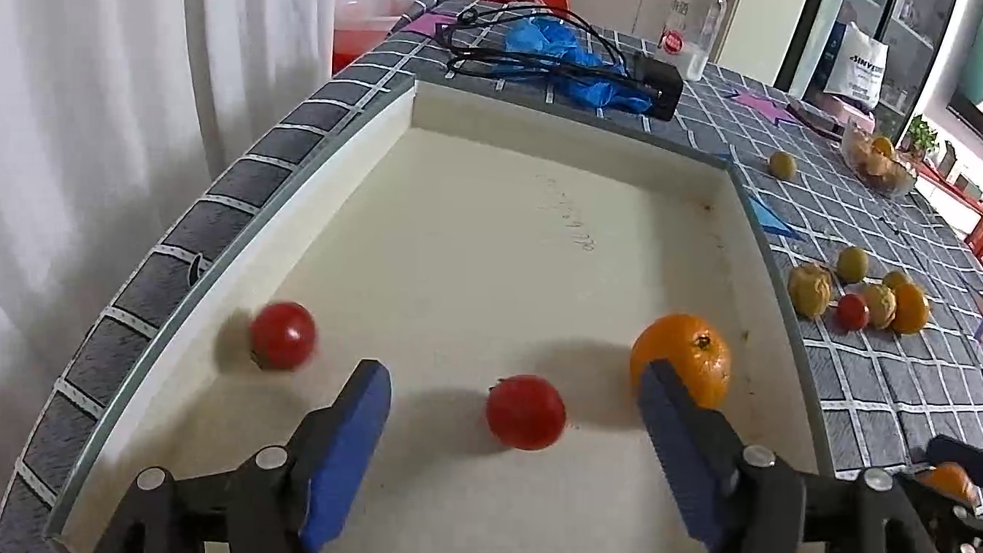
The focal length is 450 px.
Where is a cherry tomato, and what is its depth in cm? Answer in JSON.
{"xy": [522, 408], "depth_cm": 12.2}
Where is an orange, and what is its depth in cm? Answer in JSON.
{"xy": [689, 342], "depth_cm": 13.9}
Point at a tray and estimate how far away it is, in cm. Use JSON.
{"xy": [473, 240], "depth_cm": 20.5}
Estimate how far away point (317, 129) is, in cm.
24.6
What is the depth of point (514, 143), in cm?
27.2
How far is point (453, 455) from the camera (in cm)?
12.8
